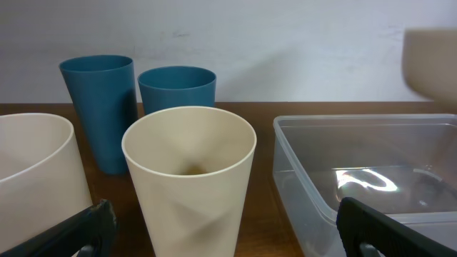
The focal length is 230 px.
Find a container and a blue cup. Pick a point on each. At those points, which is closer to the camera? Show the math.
Container: pixel (378, 159), depth ≈ 39.1 cm
Blue cup: pixel (98, 78), depth ≈ 28.0 cm
Depths: 28.0 < 39.1
Closer to the camera: blue cup
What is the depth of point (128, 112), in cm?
33.3
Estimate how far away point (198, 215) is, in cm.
15.0
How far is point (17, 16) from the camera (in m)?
0.499
